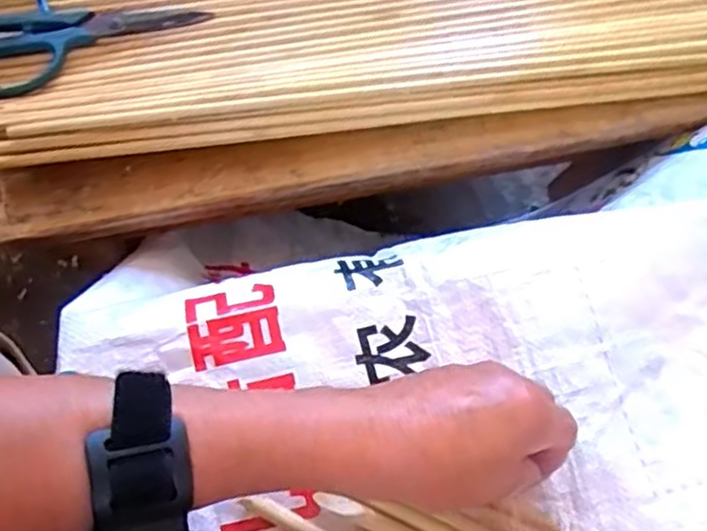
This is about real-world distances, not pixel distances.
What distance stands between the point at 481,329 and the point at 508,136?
0.165 metres

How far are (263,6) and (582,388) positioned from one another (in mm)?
337

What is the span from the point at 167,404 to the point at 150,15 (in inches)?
13.51

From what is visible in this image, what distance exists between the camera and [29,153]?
0.458 m

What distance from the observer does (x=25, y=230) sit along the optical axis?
0.479 metres

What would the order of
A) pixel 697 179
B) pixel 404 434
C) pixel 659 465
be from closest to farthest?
pixel 404 434 < pixel 659 465 < pixel 697 179

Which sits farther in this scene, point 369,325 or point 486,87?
point 486,87

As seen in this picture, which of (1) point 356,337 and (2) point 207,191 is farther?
(2) point 207,191

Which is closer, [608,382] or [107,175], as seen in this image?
[608,382]

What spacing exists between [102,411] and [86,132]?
25.8 cm

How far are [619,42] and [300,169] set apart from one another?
23.7cm

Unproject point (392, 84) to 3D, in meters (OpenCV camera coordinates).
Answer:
(0.026, -0.123, 0.493)

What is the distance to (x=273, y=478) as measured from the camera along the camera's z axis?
27.6 centimetres

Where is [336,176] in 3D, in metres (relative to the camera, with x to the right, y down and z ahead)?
(-0.012, -0.061, 0.499)

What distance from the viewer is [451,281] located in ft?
1.363

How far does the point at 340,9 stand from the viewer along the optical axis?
51.7 cm

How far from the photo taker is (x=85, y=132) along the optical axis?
1.509 ft

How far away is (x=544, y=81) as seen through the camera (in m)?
0.503

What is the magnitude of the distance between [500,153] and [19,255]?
0.485 m

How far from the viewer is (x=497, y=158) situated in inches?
20.36

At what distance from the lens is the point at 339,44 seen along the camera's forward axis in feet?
1.670

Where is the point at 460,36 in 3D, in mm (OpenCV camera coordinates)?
(75, -162, 515)

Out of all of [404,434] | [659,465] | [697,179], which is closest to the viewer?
[404,434]
